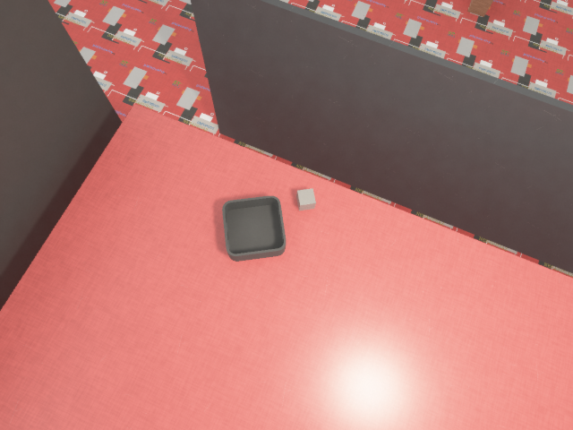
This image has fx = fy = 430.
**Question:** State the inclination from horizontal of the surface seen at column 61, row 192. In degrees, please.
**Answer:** 90

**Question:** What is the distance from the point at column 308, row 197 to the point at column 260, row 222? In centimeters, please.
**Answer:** 12.0

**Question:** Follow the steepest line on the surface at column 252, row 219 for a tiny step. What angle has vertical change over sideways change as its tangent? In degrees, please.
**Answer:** 0

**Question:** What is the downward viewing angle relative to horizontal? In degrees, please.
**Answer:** 70

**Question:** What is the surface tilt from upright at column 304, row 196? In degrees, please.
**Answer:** 90

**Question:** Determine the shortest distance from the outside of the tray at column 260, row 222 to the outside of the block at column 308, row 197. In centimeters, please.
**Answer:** 4.2

